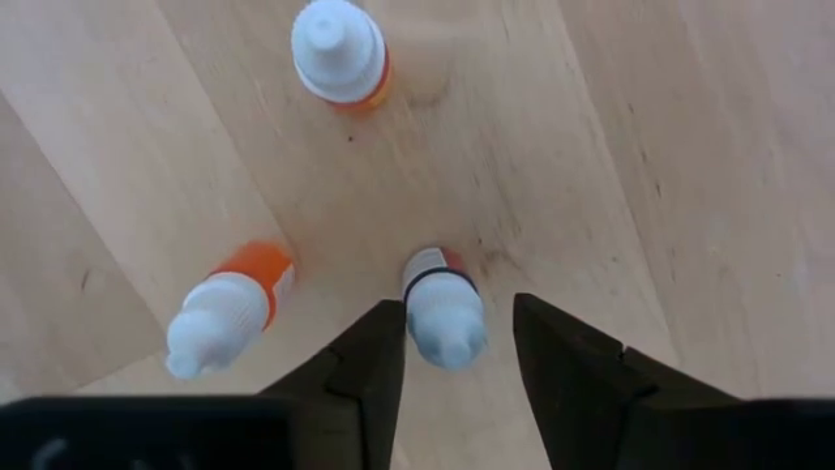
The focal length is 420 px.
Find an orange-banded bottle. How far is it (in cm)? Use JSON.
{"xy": [339, 52], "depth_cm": 6.7}
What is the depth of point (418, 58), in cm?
10.8
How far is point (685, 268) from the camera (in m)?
0.122
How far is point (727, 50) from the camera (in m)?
0.110
